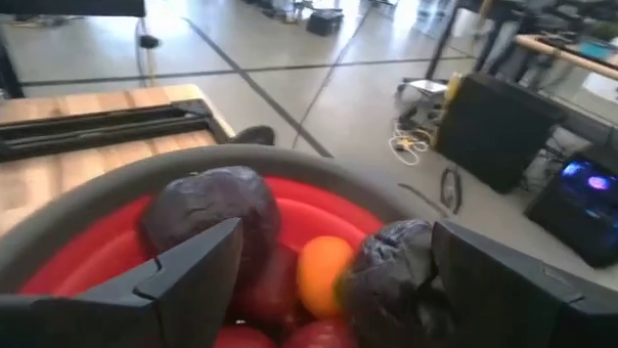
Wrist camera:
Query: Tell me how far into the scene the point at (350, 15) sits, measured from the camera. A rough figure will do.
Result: about 4845 millimetres
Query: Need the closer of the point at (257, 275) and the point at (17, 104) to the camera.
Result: the point at (257, 275)
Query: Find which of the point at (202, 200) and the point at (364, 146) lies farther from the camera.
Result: the point at (364, 146)
